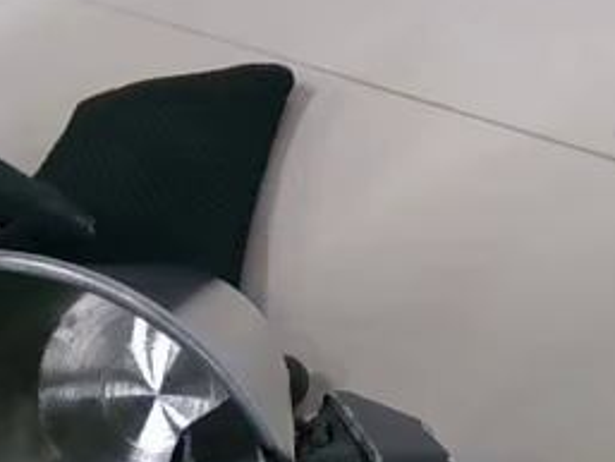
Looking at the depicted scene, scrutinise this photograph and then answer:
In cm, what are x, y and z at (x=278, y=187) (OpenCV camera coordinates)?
(-1.0, -1.4, 32.6)

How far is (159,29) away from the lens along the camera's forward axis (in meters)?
0.454

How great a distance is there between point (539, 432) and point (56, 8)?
0.398 m

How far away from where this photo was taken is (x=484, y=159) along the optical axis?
300 millimetres

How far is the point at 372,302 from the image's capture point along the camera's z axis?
26.7 cm

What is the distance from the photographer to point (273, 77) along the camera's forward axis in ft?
1.212

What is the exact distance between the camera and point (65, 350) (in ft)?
0.472

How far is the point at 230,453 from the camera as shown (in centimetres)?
7.5

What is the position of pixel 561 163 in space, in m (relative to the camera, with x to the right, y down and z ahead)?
(0.072, -0.018, 0.286)

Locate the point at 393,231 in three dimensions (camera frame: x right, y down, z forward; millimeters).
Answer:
(25, 1, 287)

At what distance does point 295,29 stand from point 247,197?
119mm

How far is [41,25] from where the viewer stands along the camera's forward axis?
0.512 metres

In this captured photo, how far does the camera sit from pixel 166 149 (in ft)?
1.146

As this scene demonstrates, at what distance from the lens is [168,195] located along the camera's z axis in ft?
1.077

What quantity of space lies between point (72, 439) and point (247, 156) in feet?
0.648
